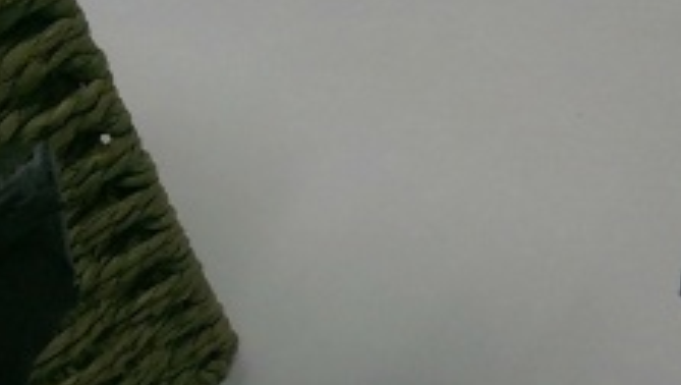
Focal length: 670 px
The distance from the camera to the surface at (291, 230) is 20.2 centimetres.
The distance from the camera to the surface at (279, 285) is 18.7 centimetres.
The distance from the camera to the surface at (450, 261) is 18.5 centimetres.
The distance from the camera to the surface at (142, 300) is 14.0 centimetres.
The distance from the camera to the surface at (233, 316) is 18.2 centimetres.
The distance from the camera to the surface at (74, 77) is 11.3 centimetres.
